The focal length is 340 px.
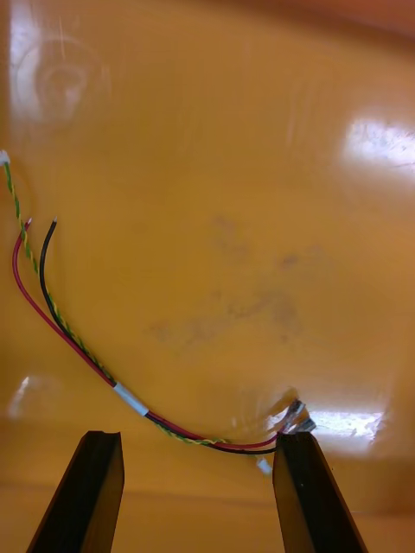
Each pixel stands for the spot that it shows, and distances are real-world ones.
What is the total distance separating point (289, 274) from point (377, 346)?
69mm

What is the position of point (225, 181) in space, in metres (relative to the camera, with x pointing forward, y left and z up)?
(0.158, -0.012, 0.044)

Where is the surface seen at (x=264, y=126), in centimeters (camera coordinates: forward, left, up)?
(15.3, -2.9, 6.8)

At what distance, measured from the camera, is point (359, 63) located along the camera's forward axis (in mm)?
149

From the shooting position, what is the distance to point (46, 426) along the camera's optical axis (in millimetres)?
185

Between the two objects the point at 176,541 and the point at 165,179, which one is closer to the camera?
the point at 165,179

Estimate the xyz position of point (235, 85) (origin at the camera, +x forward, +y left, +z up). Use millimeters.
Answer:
(148, -15, 83)

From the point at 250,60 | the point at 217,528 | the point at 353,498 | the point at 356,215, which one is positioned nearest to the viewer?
the point at 250,60

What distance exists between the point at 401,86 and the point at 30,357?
0.723ft

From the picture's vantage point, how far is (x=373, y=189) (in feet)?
0.54

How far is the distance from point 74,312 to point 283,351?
111 millimetres

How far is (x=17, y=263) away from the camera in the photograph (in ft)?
0.53

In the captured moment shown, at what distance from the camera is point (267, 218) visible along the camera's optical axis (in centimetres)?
16.5

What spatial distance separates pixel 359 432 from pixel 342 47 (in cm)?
20.7

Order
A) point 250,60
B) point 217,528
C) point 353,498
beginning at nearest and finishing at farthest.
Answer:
point 250,60
point 217,528
point 353,498

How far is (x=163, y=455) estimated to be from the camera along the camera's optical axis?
19.7cm

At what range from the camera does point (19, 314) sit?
6.58 inches

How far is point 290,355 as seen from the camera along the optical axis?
186 millimetres

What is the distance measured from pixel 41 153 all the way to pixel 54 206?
0.077ft

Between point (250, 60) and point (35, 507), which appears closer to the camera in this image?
point (250, 60)

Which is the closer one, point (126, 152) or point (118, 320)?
point (126, 152)

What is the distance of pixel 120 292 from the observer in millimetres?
168
